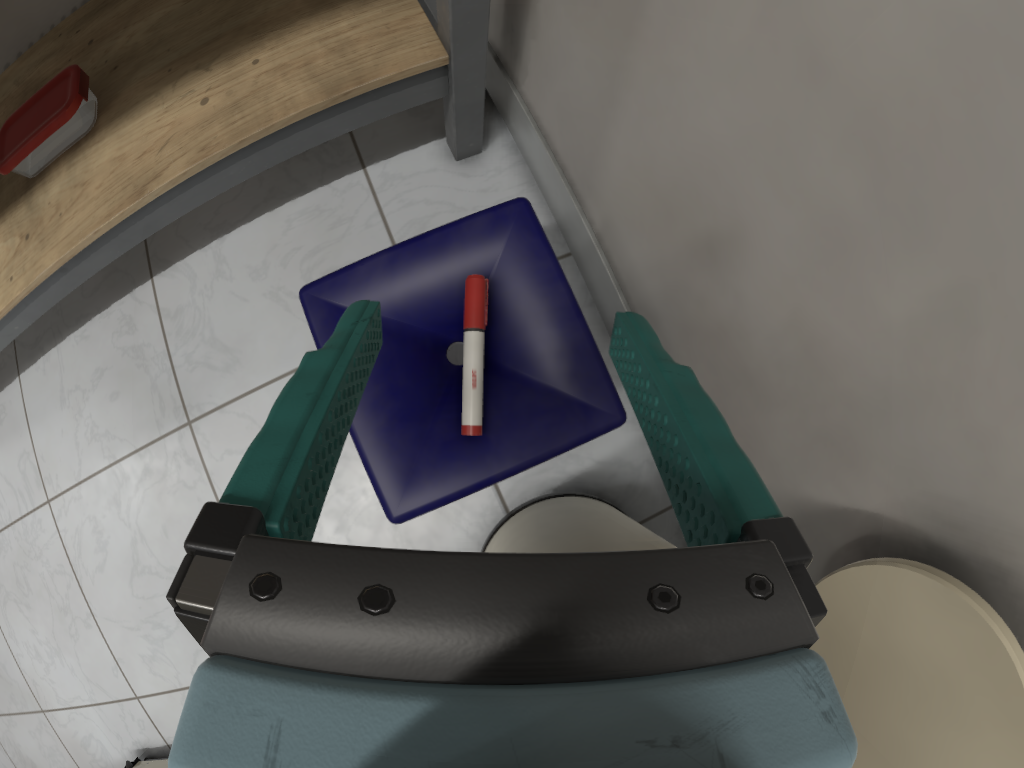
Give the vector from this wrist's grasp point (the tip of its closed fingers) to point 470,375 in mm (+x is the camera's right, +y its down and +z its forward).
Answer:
(-29, 13, 229)

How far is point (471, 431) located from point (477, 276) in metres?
0.130

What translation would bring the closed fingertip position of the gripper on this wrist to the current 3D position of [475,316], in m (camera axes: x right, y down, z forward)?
(-0.025, -0.036, 0.232)

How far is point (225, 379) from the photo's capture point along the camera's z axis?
0.633 m

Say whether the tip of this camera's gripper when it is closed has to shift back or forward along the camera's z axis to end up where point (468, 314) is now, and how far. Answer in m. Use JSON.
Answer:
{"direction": "forward", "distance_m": 0.233}

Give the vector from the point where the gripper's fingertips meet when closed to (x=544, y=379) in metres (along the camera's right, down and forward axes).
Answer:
(0.033, 0.016, 0.251)

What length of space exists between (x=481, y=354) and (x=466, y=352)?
0.041ft

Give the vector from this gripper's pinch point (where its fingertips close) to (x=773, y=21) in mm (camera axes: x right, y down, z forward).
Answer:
(150, -181, 20)

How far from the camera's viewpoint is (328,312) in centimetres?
40.6

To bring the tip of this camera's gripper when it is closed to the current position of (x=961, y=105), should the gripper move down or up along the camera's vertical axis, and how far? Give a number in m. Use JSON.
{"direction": "up", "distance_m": 0.097}

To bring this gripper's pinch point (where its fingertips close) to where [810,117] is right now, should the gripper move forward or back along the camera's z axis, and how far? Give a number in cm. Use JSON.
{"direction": "forward", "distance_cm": 3.8}

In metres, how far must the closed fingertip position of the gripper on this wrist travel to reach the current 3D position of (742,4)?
0.247

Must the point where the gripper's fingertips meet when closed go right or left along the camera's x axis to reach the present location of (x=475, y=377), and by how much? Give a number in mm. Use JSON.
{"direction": "left", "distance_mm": 25}

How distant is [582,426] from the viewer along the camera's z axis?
41.8 centimetres

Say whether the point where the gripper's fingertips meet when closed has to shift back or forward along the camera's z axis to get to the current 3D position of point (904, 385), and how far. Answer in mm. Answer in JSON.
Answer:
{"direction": "forward", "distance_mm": 50}

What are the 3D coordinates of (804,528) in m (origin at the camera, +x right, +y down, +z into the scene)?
(0.268, 0.132, 0.375)

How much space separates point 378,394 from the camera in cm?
40.5

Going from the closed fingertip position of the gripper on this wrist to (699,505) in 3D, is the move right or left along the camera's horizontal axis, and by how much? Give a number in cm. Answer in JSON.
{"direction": "right", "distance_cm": 4.4}

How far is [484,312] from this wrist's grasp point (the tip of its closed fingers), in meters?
0.242
